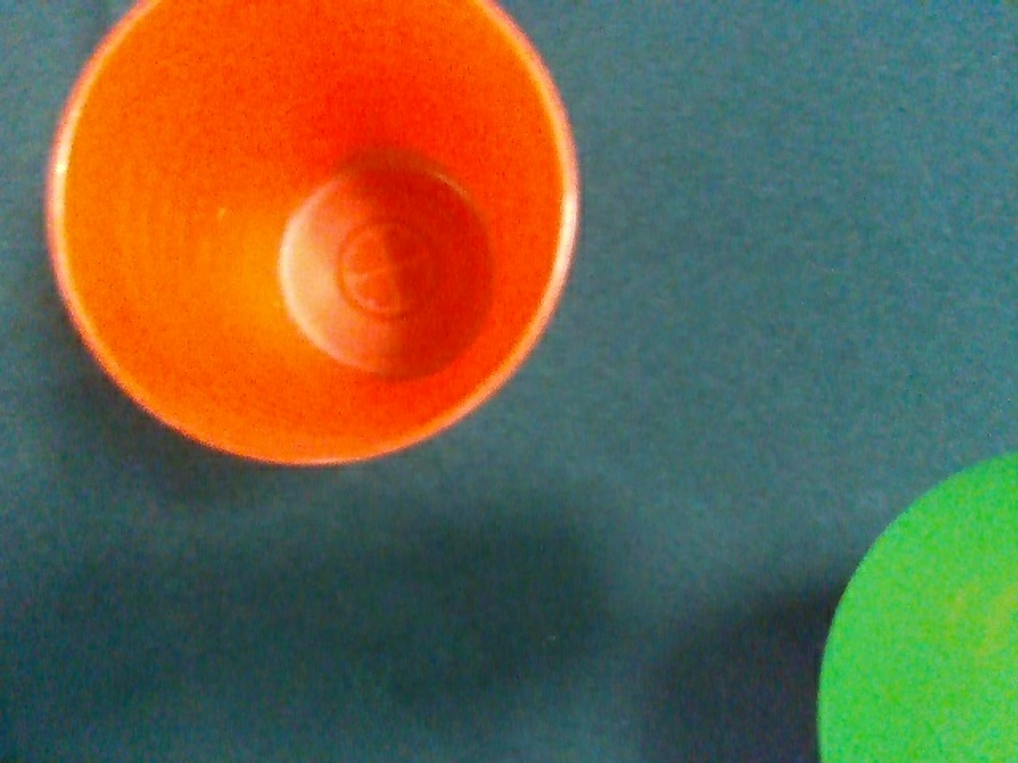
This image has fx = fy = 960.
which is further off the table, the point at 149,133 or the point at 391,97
The point at 149,133.
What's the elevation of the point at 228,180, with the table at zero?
0.038 m.
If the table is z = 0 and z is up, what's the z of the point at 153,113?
0.070 m.
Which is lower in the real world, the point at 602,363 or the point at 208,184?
The point at 602,363.
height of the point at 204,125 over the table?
0.056 m.
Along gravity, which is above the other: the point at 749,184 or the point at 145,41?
The point at 145,41.
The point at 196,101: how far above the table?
0.063 m.
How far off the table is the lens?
0.227 m.
